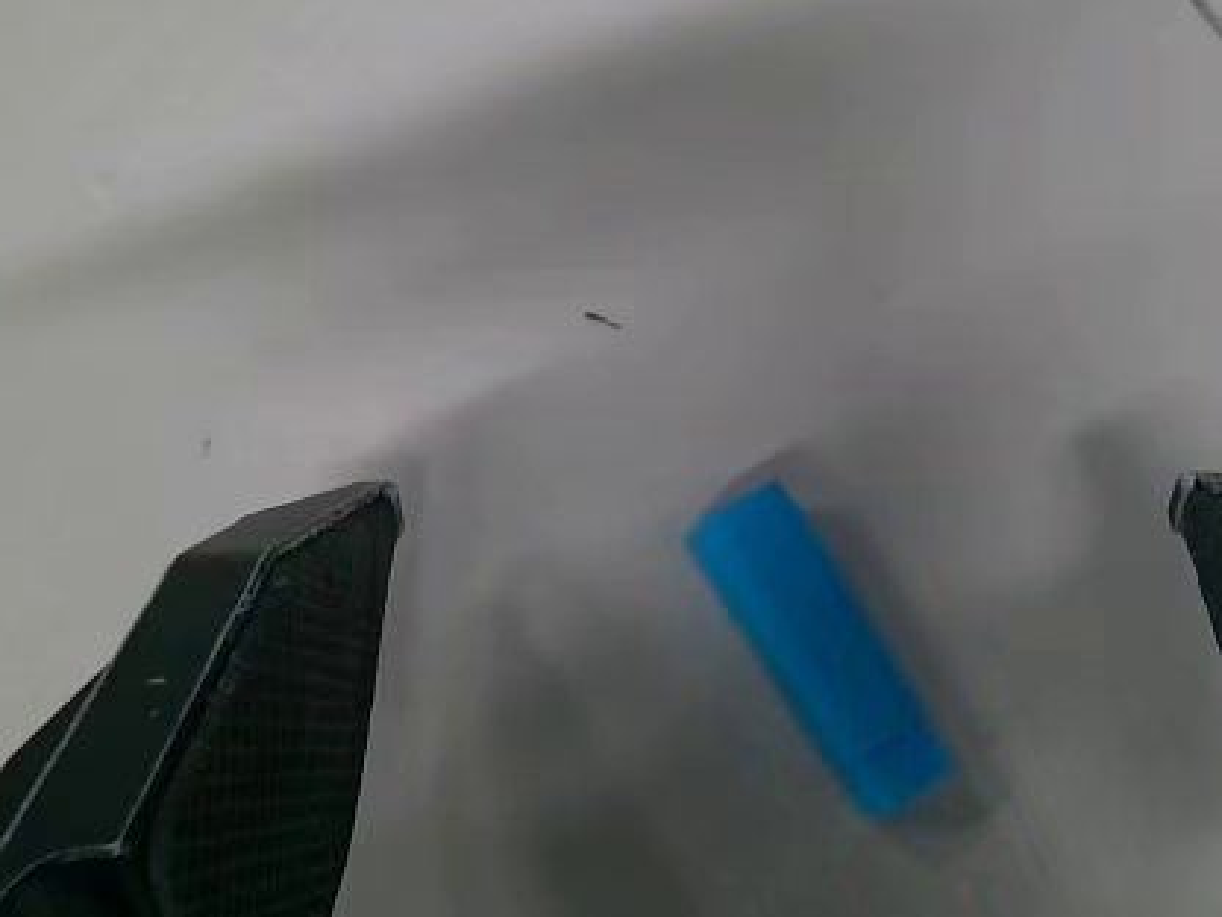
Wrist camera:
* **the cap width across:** 1.1 cm
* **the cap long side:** 3.4 cm
